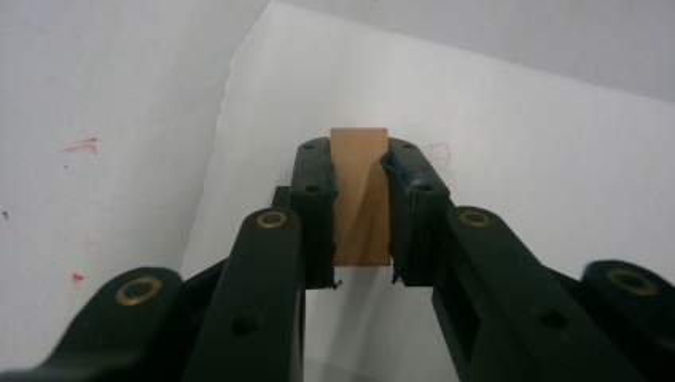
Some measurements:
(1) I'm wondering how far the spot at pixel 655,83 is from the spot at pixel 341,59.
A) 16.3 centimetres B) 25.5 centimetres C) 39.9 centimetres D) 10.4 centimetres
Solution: D) 10.4 centimetres
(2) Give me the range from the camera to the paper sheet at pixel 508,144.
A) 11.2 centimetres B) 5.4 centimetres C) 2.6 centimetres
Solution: A) 11.2 centimetres
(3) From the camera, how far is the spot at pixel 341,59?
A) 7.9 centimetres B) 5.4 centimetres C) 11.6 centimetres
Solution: C) 11.6 centimetres
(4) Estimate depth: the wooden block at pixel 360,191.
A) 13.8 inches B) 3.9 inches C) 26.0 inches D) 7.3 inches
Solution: B) 3.9 inches
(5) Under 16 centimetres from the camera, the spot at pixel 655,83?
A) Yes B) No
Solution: A) Yes
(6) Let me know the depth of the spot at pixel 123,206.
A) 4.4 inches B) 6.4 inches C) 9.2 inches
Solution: A) 4.4 inches
